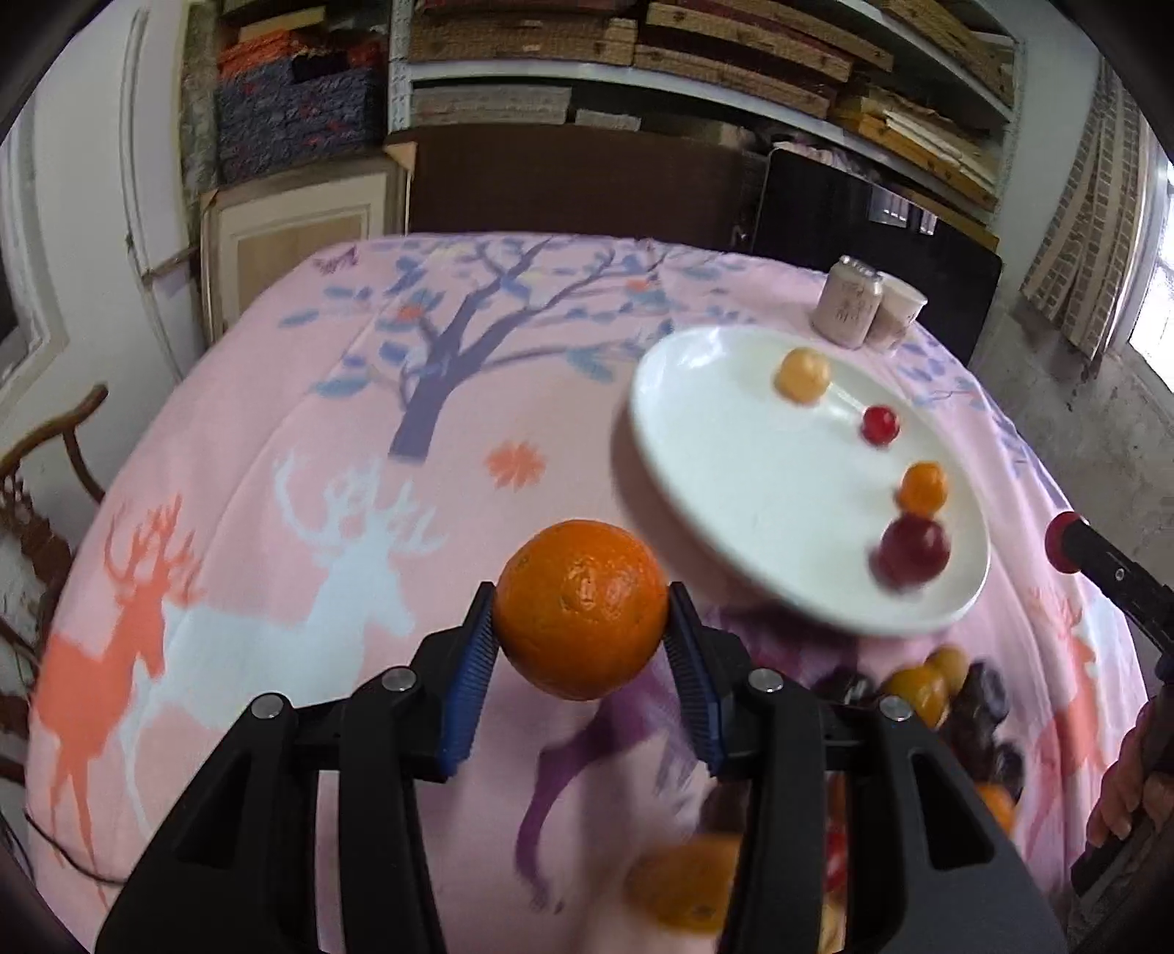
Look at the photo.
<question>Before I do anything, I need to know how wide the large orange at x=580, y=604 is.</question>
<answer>~0.043 m</answer>
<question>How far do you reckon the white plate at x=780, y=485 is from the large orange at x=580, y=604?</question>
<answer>~0.192 m</answer>
